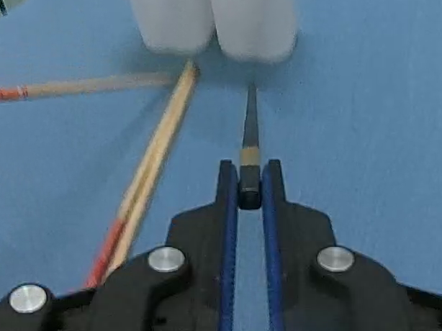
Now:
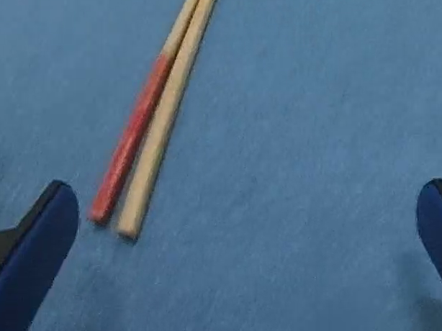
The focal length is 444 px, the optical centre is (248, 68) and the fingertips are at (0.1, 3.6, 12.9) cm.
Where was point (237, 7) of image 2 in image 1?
[172, 184]
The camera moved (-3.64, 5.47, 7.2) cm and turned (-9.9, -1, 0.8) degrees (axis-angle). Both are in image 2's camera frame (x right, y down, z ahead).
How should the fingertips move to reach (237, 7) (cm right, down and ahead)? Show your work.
In image 1: (172, 184)
Lens distortion: small
Corrected for the turn = (172, 184) rotated by (9.9, 1, -0.8) degrees = (183, 106)
Disparity in y = 106 - 7 = 99 px
Pixels from centre = 106 - 68 = 38 px
Depth = (focal length * move down - pixels from centre * move ahead) / disparity = (444 * 5.47 - 38 * 7.2) / 99 = (2428.68 - 273.6) / 99 = 2155.08 / 99 = 21.8 cm
Right of the camera = (x - centre x) * depth / focal length = (237 - 248) * 21.8 / 444 = -0.5 cm
Down from the camera = (y - centre y) * depth / focal length = (7 - 68) * 21.8 / 444 = -3.0 cm
From the fingertips = (right, down, depth) - fingertips = (-0.5, -3.0, 21.8) - (0.1, 3.6, 12.9) = (-0.6, -6.6, 8.9) cm
Is that point where the fingertips would close? no
